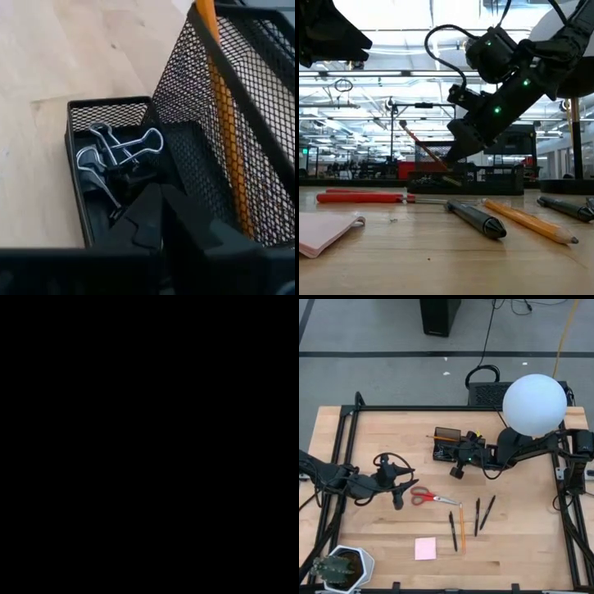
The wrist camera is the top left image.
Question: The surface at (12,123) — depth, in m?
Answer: approximately 0.171m

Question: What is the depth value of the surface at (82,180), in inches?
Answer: approximately 5.9in

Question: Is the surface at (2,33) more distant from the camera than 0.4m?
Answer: no

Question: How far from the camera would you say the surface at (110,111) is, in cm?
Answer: approximately 16.1cm

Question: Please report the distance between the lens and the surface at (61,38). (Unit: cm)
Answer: approximately 22.7cm

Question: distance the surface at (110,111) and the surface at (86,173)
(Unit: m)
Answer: approximately 0.040m

